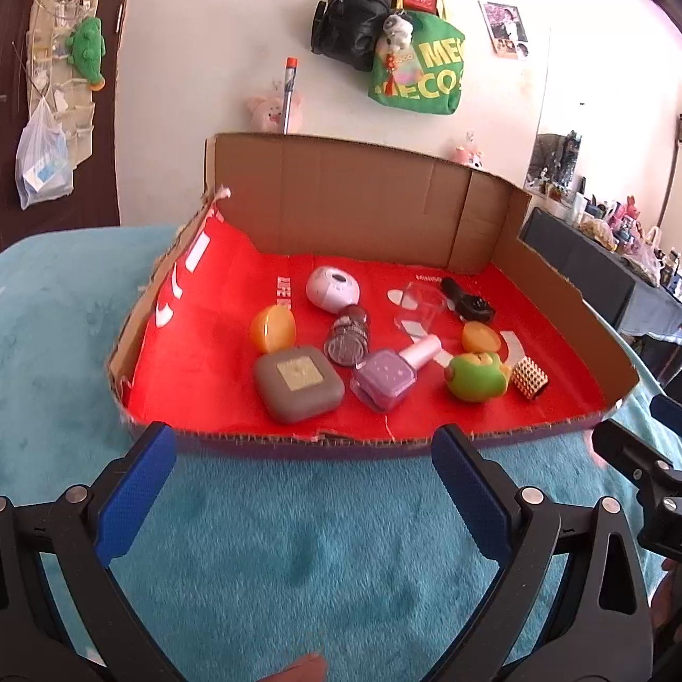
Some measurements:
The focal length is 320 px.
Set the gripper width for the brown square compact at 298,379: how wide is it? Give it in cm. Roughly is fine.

~5 centimetres.

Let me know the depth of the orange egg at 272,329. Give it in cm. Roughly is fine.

~21 centimetres.

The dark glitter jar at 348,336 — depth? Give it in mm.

~213 millimetres.

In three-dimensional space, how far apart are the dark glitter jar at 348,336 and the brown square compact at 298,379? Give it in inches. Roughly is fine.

~2 inches.

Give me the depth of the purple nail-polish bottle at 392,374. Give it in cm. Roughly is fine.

~20 centimetres.

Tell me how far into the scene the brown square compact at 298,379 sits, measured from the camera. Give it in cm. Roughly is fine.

~19 centimetres.

